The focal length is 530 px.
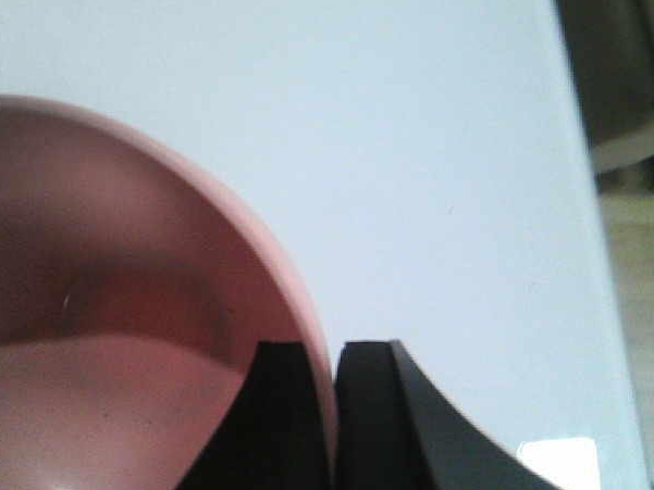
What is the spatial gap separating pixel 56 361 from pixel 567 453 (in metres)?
0.438

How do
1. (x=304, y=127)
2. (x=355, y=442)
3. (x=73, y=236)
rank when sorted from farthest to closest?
1. (x=304, y=127)
2. (x=73, y=236)
3. (x=355, y=442)

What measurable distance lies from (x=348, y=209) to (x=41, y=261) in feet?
0.980

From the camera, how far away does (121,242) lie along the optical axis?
161 millimetres

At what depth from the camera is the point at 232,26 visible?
43.4 centimetres

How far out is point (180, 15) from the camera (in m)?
0.419

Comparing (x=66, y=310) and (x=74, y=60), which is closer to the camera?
(x=66, y=310)

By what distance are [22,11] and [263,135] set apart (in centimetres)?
18.8

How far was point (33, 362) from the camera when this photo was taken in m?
0.167

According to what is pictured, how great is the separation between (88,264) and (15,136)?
0.160ft

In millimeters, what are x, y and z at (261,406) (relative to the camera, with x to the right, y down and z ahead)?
(-11, 28, 93)

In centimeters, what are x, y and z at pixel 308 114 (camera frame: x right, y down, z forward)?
(-1.5, -10.8, 44.3)

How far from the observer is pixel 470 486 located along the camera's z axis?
2.77 inches

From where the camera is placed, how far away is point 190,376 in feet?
0.548

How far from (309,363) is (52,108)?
342mm

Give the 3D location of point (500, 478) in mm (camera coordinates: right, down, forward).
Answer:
(23, 31, 72)

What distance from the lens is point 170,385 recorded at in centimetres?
16.7

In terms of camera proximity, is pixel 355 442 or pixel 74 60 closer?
pixel 355 442

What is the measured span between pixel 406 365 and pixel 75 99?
355 millimetres

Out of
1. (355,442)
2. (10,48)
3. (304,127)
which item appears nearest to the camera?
(355,442)

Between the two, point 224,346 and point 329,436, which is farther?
point 224,346

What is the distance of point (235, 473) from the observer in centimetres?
7.8

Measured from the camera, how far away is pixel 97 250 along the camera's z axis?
0.535ft
